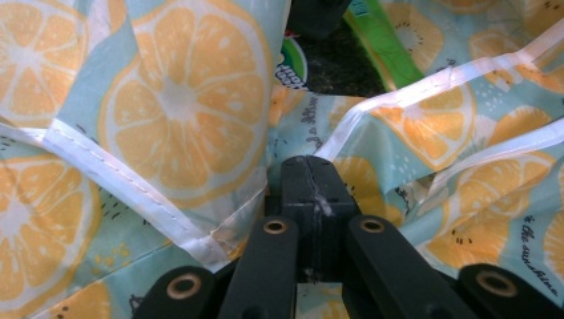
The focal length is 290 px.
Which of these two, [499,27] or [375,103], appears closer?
[375,103]

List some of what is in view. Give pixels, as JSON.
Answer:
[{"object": "green seaweed snack packet", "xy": [333, 63]}]

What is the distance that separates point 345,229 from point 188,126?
56mm

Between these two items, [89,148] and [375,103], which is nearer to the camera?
[89,148]

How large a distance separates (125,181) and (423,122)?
11.7cm

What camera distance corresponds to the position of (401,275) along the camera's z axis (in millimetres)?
55

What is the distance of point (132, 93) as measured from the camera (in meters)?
0.088

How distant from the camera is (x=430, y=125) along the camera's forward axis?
0.124 m

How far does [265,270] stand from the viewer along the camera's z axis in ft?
0.189

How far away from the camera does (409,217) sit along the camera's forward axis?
107mm

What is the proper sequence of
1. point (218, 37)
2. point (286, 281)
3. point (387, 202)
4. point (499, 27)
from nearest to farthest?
1. point (286, 281)
2. point (218, 37)
3. point (387, 202)
4. point (499, 27)

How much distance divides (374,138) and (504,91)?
0.285 feet

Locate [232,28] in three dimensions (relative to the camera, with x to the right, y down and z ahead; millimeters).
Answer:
(-15, -38, 84)

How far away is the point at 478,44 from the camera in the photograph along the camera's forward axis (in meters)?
0.158

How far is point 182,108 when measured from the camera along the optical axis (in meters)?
0.089

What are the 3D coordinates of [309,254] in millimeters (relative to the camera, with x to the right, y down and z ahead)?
(7, 26, 78)

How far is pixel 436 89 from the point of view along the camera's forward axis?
0.134 meters
